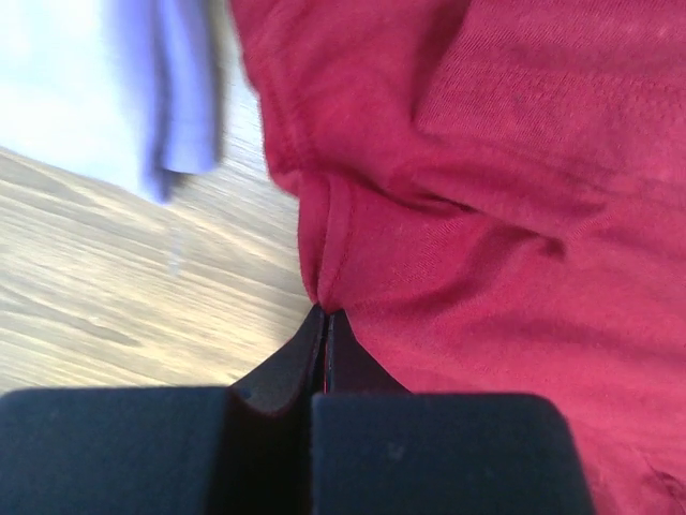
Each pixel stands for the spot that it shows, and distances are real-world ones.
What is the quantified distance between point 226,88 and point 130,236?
0.264ft

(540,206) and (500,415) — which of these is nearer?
(500,415)

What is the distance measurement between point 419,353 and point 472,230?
0.190 feet

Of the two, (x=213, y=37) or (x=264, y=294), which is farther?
(x=264, y=294)

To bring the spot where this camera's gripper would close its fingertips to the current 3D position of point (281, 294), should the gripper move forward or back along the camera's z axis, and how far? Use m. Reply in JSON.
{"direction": "forward", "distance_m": 0.036}

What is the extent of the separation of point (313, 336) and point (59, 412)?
0.08 metres

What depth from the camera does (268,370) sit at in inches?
3.49

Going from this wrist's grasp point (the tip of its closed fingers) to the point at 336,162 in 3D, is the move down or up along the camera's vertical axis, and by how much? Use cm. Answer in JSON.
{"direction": "up", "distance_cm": 5.4}

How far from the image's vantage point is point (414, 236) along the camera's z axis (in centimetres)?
15.2

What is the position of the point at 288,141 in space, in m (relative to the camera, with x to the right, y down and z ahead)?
(-0.020, -0.042, 0.145)

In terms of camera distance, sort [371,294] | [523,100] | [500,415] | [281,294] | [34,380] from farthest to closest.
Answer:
[34,380] → [281,294] → [371,294] → [523,100] → [500,415]

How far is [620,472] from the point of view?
0.22 meters

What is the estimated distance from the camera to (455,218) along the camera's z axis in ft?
0.49

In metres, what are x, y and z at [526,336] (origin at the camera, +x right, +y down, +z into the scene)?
(0.075, 0.031, 0.173)

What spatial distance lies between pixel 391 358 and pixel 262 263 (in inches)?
2.78

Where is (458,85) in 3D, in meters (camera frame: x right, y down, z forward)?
(0.034, -0.054, 0.128)

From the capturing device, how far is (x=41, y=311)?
212mm

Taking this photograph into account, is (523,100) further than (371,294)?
No

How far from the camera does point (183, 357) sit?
21.6 cm

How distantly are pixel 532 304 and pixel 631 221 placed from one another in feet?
0.15

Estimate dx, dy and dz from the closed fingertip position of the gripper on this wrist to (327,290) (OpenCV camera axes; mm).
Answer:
(-1, -8, 9)

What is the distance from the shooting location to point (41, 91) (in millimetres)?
121

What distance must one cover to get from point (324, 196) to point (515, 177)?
0.07m

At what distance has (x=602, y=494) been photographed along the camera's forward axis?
0.23 metres

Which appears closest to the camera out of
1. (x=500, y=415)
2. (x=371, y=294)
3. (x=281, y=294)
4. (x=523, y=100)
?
(x=500, y=415)

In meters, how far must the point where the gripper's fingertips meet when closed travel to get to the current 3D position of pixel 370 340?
0.04

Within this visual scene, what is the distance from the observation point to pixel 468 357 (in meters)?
0.18
